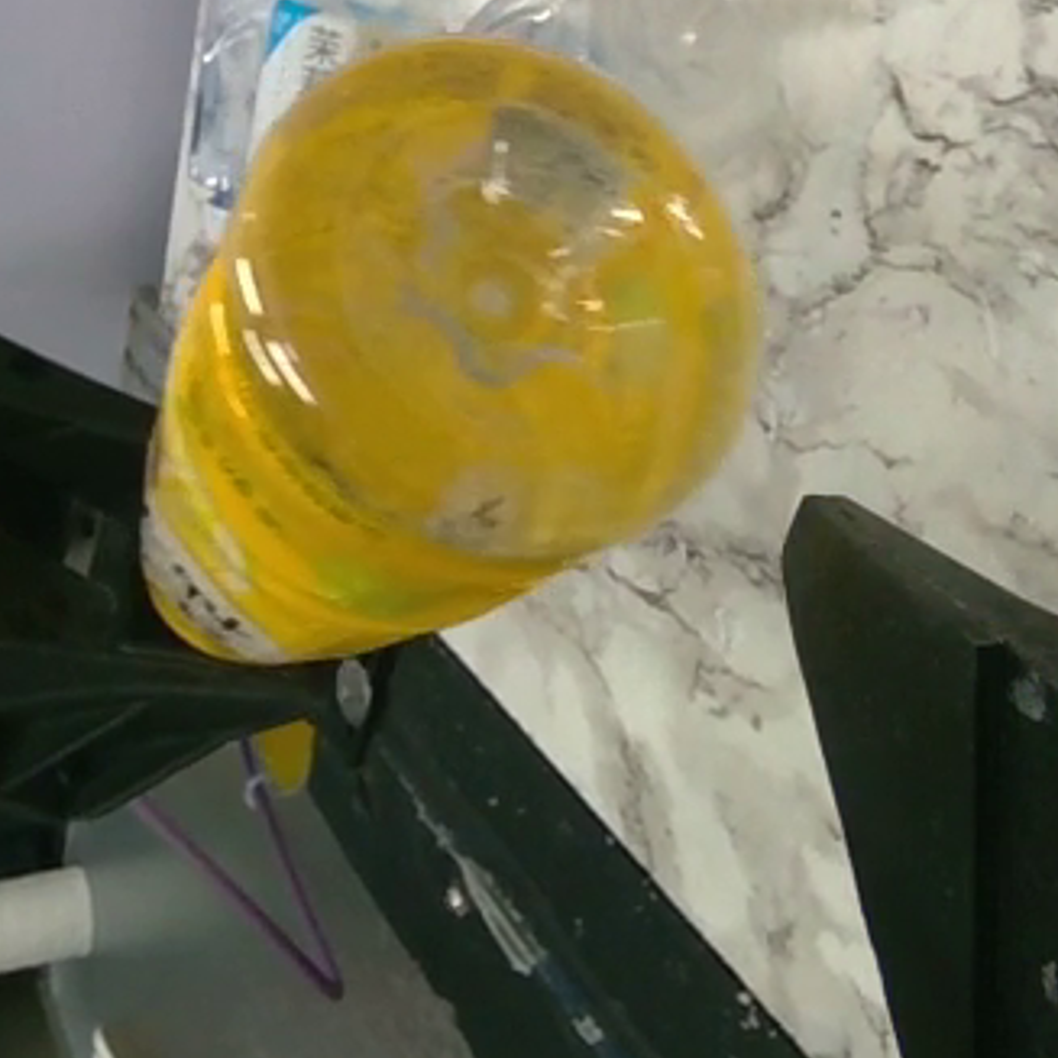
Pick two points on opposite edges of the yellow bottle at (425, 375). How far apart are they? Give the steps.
True size ≈ 6.3 cm
Edge pixels: (293, 111), (529, 582)
Size in pixels = sqrt((529 - 293)^2 + (582 - 111)^2) = 527 px
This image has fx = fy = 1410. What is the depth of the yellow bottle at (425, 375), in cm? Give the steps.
Depth = focal length * true size / size in pixels = 1410 * 6.3 / 527 = 16.9 cm
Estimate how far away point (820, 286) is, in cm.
36.7
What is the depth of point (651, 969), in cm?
42.5
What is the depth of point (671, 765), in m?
0.42
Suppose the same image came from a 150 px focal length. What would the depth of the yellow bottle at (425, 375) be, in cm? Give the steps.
Depth = focal length * true size / size in pixels = 150 * 6.3 / 527 = 1.8 cm
